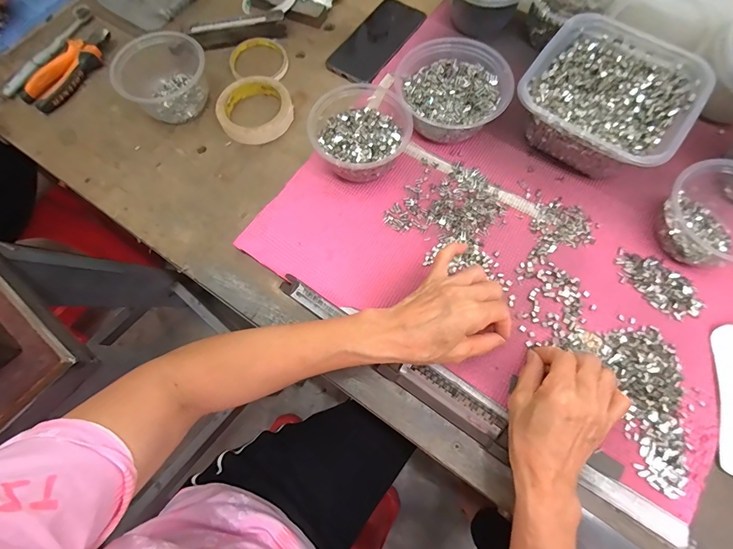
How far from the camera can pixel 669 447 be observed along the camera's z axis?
349 mm

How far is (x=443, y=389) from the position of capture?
0.370 m

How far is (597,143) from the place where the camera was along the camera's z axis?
39.8cm

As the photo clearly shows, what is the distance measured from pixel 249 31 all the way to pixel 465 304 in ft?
1.654

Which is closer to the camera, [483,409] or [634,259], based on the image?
[483,409]

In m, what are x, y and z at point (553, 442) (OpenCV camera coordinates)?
(0.151, 0.136, 0.302)

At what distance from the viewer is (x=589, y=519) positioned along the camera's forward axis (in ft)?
1.132

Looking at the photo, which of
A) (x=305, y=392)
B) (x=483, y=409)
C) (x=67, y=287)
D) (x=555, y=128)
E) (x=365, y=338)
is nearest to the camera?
(x=365, y=338)

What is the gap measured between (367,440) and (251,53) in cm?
61.2

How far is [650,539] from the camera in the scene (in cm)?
34.0

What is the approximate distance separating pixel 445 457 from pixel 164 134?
528 millimetres

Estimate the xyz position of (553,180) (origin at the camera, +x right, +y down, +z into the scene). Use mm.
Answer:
(228, -115, 456)

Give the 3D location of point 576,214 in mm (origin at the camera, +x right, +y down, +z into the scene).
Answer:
(246, -70, 436)

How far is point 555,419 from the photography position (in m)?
0.302

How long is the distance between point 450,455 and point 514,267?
211 mm

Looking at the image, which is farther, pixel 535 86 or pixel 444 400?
pixel 535 86

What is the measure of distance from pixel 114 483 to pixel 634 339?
468 millimetres

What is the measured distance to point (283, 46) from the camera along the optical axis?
1.800 ft

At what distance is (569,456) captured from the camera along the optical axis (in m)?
0.302

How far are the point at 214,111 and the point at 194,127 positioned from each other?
0.036 meters

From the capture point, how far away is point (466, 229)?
43.4cm

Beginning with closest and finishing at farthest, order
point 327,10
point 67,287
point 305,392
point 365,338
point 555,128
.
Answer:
point 365,338 → point 555,128 → point 327,10 → point 67,287 → point 305,392

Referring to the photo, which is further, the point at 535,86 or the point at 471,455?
the point at 535,86
